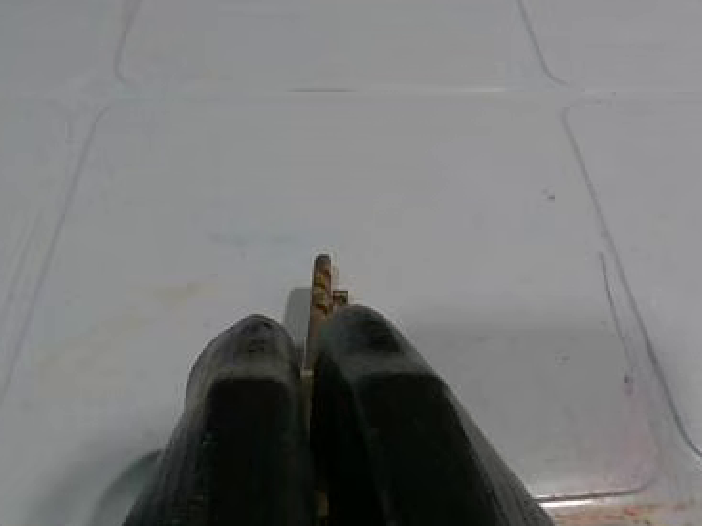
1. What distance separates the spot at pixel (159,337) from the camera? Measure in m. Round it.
Around 0.12 m.
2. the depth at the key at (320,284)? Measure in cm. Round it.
Around 13 cm.
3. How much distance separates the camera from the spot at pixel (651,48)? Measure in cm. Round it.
Around 21 cm.
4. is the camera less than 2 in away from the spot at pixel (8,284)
No.
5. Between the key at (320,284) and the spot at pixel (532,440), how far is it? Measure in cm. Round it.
Around 4 cm.
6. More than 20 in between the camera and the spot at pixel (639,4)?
No.
